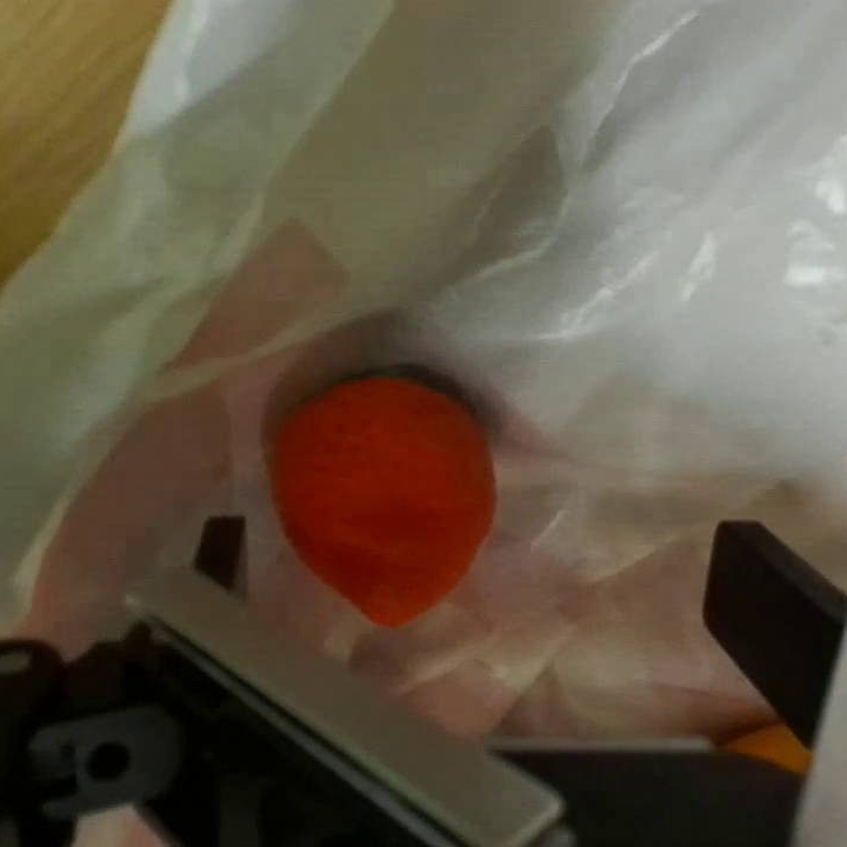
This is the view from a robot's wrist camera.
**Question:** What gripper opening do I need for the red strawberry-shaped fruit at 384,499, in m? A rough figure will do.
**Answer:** 0.04 metres

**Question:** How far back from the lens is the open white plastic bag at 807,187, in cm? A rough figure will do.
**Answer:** 15 centimetres

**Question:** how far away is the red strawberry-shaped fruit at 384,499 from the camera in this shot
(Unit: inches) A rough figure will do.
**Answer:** 6 inches

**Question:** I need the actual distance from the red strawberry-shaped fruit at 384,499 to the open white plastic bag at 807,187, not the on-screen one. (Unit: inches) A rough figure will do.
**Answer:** 4 inches

